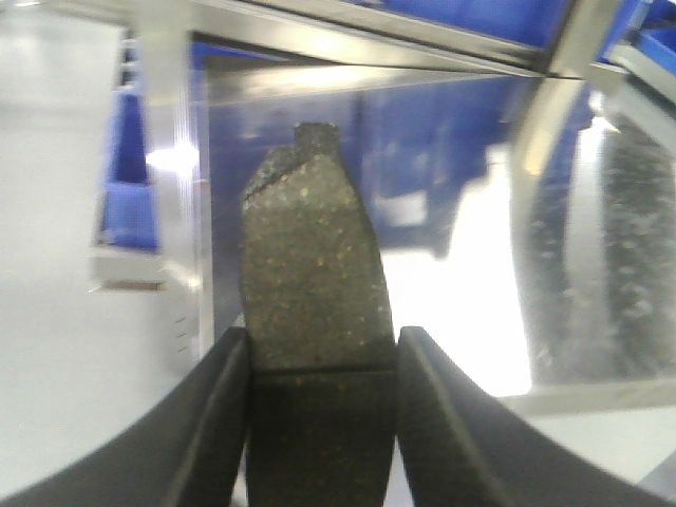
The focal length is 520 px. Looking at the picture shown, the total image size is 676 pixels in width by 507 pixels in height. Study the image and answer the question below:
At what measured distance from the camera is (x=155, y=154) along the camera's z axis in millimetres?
761

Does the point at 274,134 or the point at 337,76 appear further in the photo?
the point at 337,76

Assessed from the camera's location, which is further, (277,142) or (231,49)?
(231,49)

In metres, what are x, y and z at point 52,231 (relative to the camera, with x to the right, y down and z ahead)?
(-0.813, 0.003, 1.571)

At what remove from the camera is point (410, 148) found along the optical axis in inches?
23.75

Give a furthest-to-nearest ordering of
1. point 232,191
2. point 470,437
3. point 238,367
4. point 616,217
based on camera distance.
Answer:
point 616,217 > point 232,191 > point 238,367 > point 470,437

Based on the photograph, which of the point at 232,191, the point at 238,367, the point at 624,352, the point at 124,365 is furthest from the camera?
the point at 124,365

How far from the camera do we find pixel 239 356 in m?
0.107

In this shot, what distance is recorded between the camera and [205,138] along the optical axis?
55.8 cm

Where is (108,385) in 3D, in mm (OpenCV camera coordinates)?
(-505, 362, 1229)

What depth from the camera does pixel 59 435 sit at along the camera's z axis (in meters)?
1.123

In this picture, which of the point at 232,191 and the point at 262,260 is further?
the point at 232,191

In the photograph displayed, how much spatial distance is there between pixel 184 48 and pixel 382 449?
66.6 centimetres

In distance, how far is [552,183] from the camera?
1.936 ft

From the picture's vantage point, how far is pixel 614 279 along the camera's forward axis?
0.478 metres

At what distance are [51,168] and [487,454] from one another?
6.484 ft

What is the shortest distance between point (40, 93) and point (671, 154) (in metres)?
2.201

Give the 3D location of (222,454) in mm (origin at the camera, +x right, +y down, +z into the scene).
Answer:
(-17, 38, 89)

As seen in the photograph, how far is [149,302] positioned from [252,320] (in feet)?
4.558

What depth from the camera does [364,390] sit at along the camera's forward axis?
4.52 inches

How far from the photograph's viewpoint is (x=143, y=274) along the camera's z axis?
3.396 ft

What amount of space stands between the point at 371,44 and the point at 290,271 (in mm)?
695
